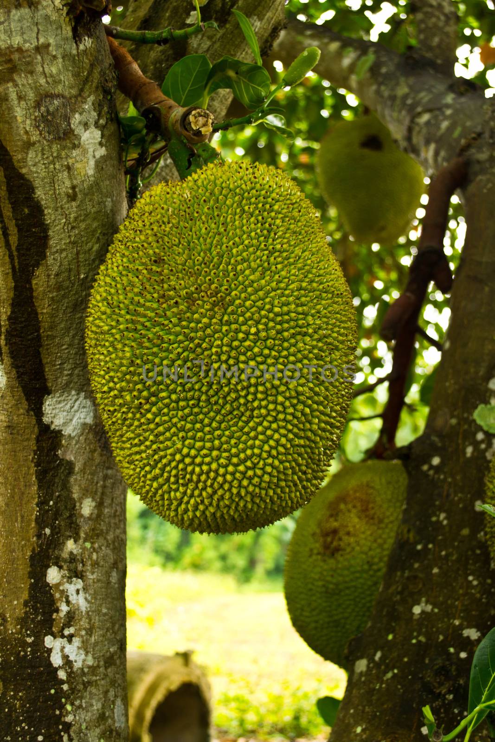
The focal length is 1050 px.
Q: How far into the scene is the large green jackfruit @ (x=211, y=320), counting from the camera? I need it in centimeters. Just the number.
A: 114.9
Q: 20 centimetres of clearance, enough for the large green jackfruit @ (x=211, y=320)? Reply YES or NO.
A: NO.
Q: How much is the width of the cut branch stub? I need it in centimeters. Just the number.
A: 3.5
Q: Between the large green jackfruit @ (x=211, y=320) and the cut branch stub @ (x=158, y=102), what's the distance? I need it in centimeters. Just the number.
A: 27.4
